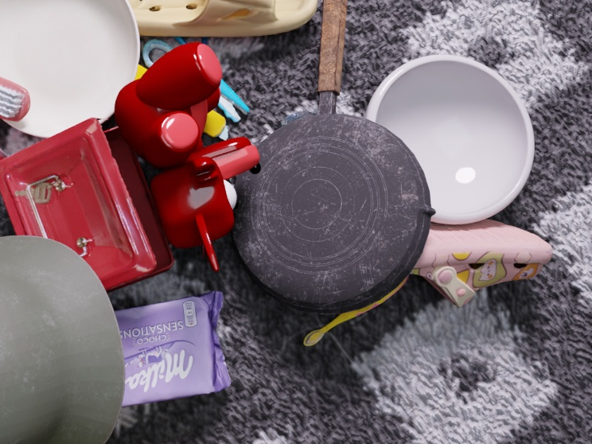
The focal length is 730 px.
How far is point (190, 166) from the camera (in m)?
0.627
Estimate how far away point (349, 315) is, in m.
0.743
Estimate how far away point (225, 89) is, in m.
0.785
